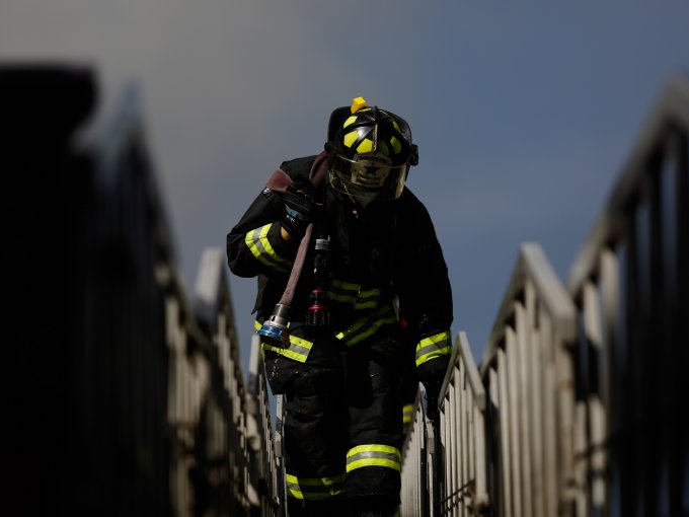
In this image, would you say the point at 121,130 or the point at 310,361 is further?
the point at 310,361

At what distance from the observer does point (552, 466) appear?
11.0 m

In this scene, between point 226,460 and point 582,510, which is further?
point 226,460

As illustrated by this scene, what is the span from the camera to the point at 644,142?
8667 mm

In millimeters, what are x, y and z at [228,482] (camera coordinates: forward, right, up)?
(13043, -474, -913)

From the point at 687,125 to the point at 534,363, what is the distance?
371 cm

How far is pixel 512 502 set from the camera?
1278 centimetres

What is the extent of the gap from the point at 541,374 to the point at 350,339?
4.62m

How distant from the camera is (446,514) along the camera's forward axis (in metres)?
18.2

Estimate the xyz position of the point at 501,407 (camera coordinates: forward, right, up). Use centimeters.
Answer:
(1316, 65, -61)

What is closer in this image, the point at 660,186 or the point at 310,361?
the point at 660,186

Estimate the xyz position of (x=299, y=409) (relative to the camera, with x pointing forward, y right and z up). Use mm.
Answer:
(15541, -220, -733)

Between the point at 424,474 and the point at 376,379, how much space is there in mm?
5621

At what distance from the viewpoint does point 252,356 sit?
1968 cm

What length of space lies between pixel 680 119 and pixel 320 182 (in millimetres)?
7951

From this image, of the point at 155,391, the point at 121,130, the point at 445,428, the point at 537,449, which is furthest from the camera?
the point at 445,428

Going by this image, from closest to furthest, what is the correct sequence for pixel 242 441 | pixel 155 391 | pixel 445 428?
1. pixel 155 391
2. pixel 242 441
3. pixel 445 428

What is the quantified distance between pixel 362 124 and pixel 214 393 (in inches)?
164

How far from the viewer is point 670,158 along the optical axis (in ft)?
27.7

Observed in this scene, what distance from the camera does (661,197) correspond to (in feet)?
28.6

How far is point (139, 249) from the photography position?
28.4 ft

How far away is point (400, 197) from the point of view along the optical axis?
53.3 ft

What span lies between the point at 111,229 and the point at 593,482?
2784 millimetres
